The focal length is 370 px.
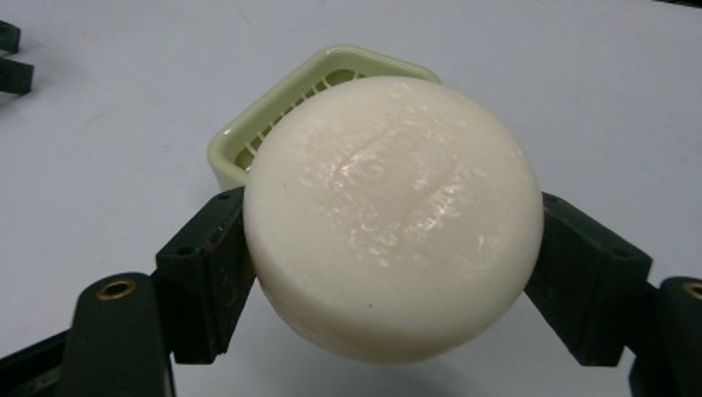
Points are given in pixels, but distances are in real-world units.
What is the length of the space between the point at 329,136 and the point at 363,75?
17.1cm

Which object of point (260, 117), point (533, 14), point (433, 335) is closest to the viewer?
point (433, 335)

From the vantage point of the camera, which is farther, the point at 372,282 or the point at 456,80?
the point at 456,80

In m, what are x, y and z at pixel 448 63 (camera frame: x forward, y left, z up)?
(0.268, -0.071, 0.099)

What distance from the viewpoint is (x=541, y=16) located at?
0.298 m

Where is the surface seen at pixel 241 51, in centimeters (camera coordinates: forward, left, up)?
(29.9, 8.9, 11.9)

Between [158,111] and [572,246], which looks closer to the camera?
[572,246]

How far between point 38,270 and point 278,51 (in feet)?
0.702

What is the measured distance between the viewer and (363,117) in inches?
3.16

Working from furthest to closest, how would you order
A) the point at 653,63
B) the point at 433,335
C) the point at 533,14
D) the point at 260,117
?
the point at 533,14, the point at 653,63, the point at 260,117, the point at 433,335

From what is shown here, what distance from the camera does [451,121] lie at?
79mm

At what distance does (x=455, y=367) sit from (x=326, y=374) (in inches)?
2.05

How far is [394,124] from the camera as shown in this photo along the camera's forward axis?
7.9 centimetres

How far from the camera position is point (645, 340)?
64 mm

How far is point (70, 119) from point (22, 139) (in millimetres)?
31

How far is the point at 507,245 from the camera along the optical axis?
0.223 ft

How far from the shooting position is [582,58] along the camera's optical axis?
0.261 meters

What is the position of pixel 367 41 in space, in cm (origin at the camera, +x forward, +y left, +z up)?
(29.4, -1.3, 12.6)

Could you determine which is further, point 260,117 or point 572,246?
point 260,117

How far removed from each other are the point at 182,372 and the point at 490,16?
32.8cm

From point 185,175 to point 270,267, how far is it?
17.6cm

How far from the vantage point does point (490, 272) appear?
66 mm

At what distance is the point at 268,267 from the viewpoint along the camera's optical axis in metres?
0.069
